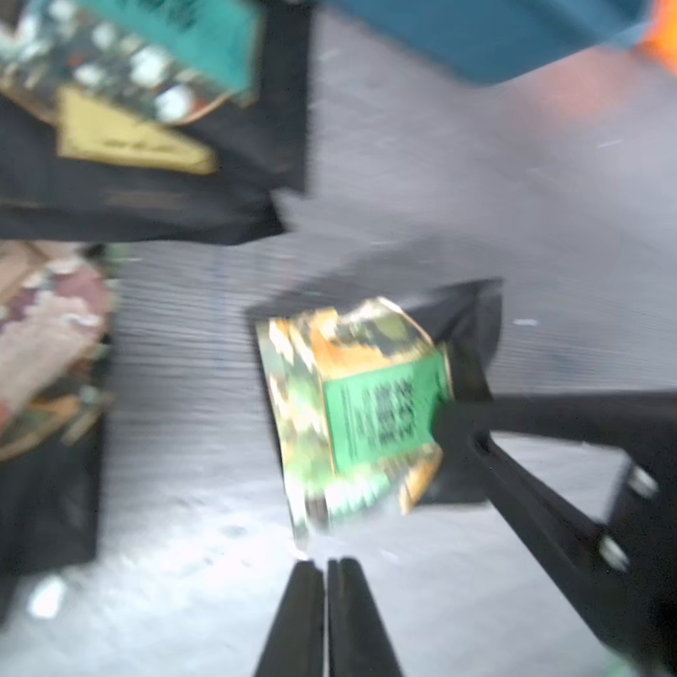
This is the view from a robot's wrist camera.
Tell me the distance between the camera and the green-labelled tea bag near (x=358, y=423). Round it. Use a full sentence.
Seen from the camera, the green-labelled tea bag near (x=358, y=423) lies at a depth of 0.16 m.

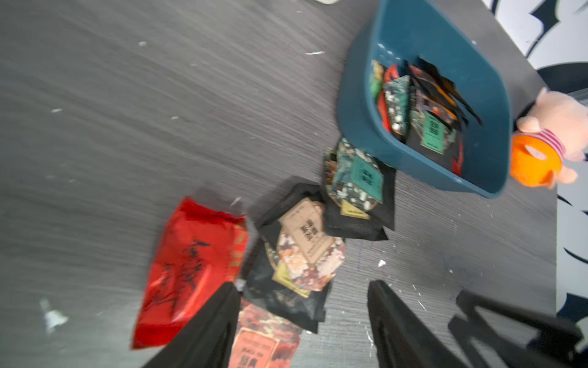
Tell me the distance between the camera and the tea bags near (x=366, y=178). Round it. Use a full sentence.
Seen from the camera, the tea bags near (x=366, y=178) lie at a depth of 0.22 m.

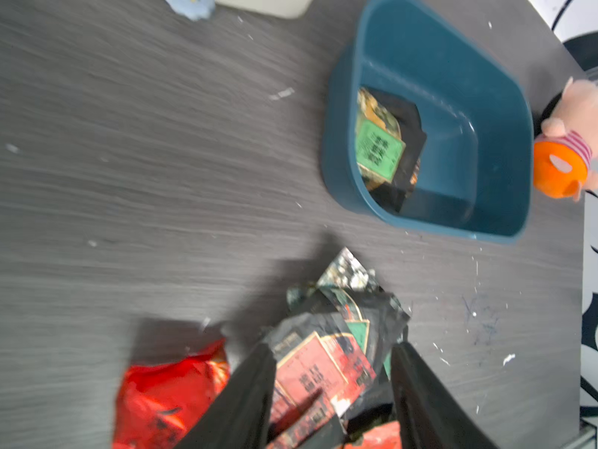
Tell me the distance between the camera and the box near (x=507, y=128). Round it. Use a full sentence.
Seen from the camera, the box near (x=507, y=128) lies at a depth of 0.29 m.

